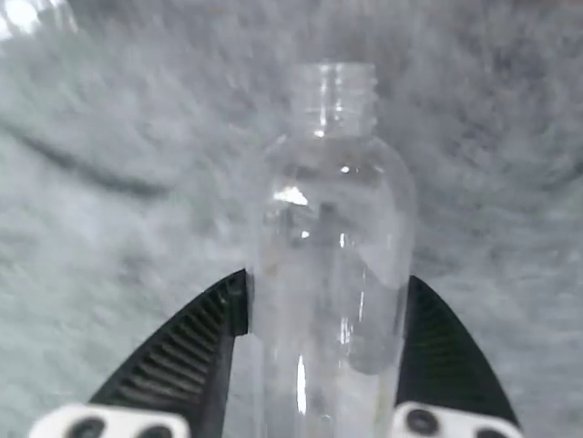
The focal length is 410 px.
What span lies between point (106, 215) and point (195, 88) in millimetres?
51

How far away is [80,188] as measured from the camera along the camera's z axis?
0.128 meters

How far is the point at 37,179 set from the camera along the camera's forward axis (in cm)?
12.8

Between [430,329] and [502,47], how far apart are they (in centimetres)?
7.6

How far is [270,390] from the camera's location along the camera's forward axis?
0.492 feet

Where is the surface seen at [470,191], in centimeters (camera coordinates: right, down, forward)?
(5.1, -0.9, 12.4)

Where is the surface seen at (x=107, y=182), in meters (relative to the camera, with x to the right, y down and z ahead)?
(-0.059, -0.011, 0.127)

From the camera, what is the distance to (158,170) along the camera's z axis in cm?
12.4

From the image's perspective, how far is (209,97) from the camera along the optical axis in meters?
0.115

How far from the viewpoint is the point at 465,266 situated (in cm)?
13.4

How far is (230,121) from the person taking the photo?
0.118 m

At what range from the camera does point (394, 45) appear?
0.109 metres

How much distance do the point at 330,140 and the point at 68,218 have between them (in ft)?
0.288

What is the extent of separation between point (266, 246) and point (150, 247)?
4.0cm

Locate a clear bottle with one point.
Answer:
(332, 228)
